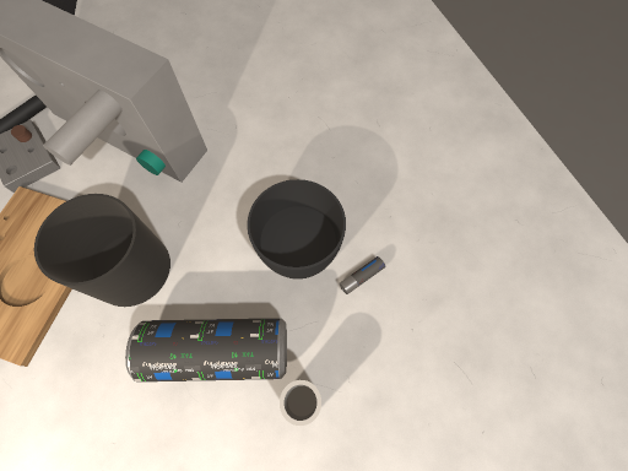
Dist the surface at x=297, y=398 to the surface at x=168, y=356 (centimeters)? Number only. 12
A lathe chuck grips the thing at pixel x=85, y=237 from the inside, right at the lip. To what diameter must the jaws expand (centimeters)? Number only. 8
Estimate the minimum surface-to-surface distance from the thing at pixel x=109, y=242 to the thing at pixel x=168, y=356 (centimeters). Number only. 3
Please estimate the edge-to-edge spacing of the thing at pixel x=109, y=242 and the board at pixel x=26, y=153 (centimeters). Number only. 12
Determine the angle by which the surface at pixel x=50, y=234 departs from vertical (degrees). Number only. 0
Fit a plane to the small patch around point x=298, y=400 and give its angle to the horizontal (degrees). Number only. 0
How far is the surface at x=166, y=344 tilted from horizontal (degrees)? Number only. 5
